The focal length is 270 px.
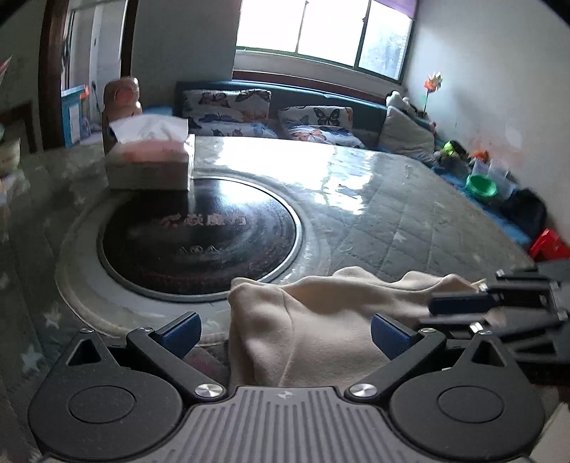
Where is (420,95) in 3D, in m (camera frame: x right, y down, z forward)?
(1.452, -1.713, 2.251)

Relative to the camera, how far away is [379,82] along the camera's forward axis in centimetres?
233.5

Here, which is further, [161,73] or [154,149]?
[161,73]

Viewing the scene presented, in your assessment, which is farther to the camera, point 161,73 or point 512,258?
point 161,73

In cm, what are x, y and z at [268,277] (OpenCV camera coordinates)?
(-1.6, 2.2, 23.1)

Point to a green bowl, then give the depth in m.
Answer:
(480,185), 1.521 m

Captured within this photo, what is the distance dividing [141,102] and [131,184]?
170.3 cm

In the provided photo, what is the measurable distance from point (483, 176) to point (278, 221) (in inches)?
76.90

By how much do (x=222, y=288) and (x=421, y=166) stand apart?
66.8 centimetres

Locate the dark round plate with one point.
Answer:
(200, 231)

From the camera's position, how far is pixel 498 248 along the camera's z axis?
36.1 centimetres

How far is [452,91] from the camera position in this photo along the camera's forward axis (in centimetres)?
185.3

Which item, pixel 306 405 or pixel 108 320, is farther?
pixel 108 320

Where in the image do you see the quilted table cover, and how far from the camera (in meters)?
(392, 199), 0.406 meters

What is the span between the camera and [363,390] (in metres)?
0.06

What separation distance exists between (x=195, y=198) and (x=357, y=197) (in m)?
0.23

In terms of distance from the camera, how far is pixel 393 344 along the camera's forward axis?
0.353ft

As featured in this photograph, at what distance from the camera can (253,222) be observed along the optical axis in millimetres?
293

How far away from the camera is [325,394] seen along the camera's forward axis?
6.1 centimetres

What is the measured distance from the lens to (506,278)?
164mm
